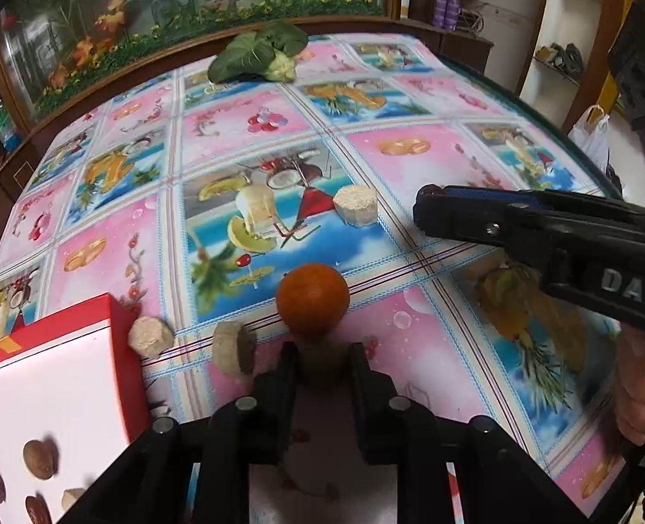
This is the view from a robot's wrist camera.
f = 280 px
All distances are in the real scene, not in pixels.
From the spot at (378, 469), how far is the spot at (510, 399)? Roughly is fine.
79 mm.

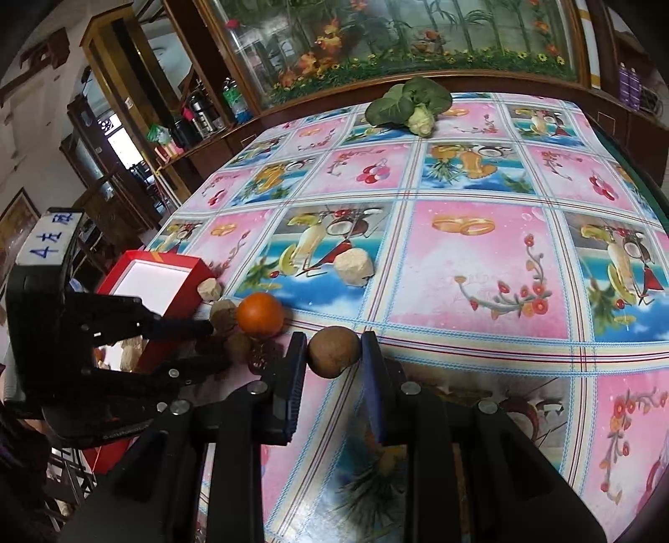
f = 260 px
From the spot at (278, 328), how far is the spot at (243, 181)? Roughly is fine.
349 mm.

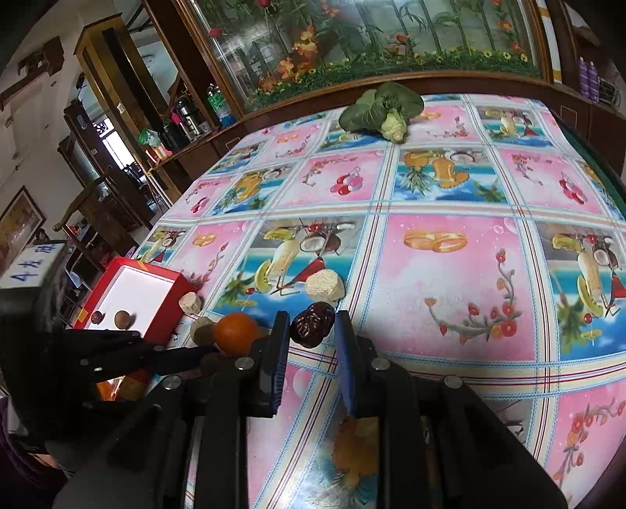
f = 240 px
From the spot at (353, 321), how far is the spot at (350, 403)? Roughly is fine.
96 mm.

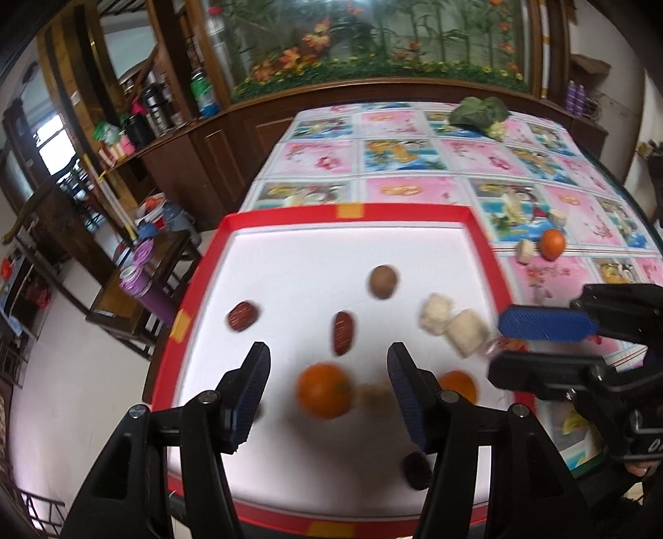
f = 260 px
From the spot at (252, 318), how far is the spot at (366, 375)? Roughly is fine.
98 mm.

